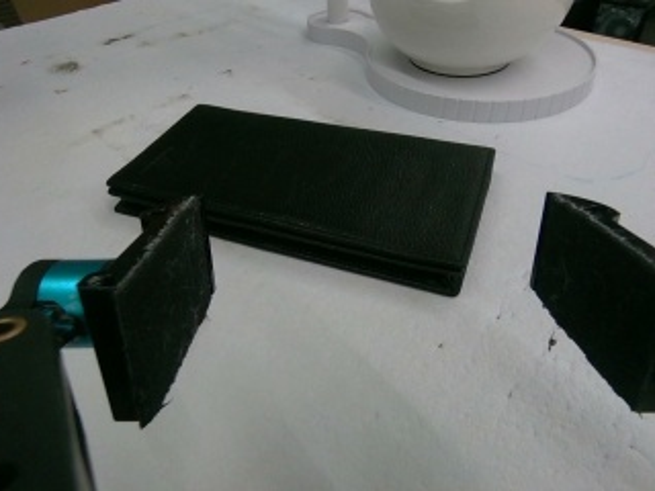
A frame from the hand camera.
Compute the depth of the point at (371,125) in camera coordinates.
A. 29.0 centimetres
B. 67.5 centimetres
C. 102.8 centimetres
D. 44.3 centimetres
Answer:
A
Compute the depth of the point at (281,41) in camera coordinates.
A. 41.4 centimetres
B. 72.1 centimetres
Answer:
A
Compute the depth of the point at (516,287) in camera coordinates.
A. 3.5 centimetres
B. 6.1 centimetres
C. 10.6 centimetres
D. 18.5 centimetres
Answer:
D
